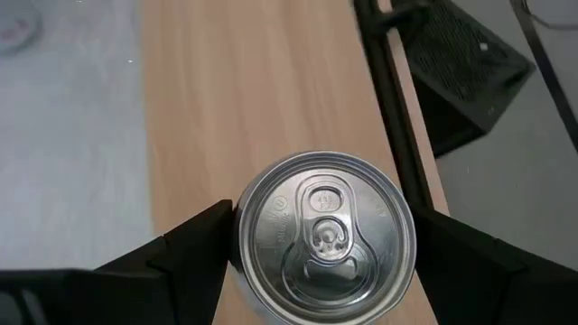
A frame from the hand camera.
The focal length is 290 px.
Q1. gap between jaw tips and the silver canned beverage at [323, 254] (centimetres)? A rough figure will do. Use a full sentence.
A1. The silver canned beverage at [323, 254] sits 2 centimetres from the gripper's fingertips.

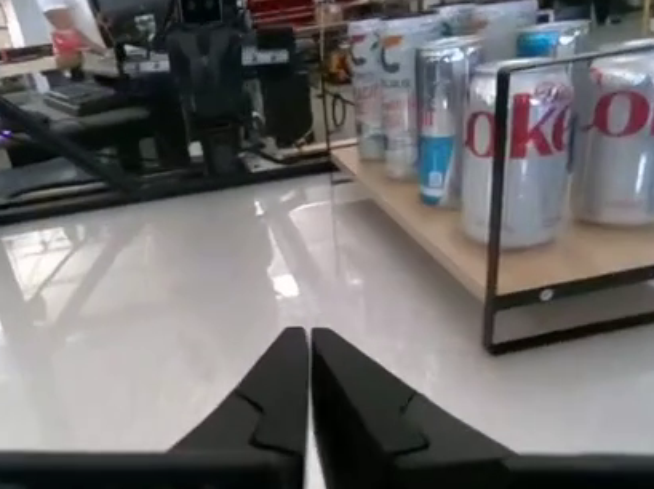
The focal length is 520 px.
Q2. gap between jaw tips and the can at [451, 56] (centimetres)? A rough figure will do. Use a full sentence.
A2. The can at [451, 56] sits 38 centimetres from the gripper's fingertips.

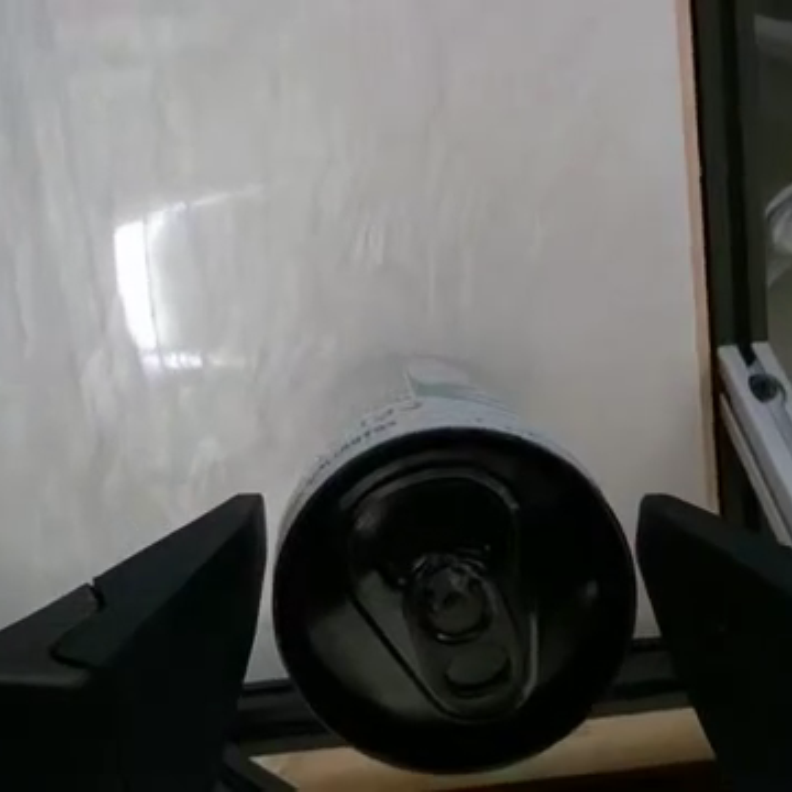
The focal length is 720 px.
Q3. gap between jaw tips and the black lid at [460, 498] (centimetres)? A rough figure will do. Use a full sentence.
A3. The black lid at [460, 498] sits 1 centimetre from the gripper's fingertips.

